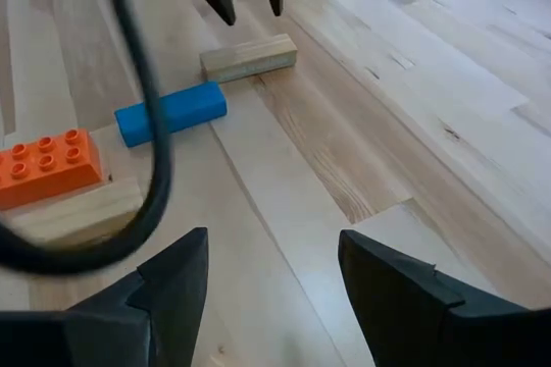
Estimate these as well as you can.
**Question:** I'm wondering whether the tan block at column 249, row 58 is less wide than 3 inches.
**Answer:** Yes.

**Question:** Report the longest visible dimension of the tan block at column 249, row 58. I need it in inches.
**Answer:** 3.1 inches.

